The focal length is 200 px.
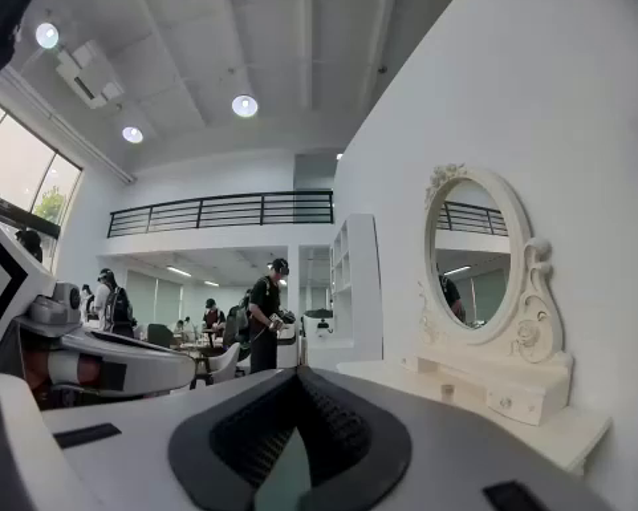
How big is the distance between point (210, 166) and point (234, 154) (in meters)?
0.654

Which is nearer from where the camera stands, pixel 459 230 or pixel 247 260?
pixel 459 230

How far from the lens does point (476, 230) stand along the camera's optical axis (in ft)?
2.085

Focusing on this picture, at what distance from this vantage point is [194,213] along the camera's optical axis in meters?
3.934

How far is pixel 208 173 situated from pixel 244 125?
1.570 m

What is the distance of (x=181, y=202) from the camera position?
3925 millimetres

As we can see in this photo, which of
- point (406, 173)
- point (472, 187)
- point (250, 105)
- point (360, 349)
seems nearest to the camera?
point (472, 187)

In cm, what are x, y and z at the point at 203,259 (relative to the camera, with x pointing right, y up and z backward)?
(-268.4, -6.7, -423.6)

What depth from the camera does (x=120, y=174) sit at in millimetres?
3706

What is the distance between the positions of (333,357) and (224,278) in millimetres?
4589

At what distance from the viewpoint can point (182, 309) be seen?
4.905 metres

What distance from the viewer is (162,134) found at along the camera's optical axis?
4.018 meters

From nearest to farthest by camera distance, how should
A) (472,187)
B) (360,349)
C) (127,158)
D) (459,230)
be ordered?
(472,187), (459,230), (360,349), (127,158)

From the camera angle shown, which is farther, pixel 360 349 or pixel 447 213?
pixel 360 349

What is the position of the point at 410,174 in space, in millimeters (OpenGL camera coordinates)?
(539, 475, -1107)

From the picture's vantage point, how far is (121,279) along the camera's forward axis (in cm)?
372.2

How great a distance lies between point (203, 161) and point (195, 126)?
100.4cm

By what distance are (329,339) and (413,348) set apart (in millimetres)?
1021

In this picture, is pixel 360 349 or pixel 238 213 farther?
pixel 238 213

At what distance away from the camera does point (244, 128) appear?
175.49 inches

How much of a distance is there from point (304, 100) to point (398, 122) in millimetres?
4202

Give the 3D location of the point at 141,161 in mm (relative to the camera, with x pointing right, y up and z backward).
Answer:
(-4725, 2680, -4011)

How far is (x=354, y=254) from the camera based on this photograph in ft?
5.494
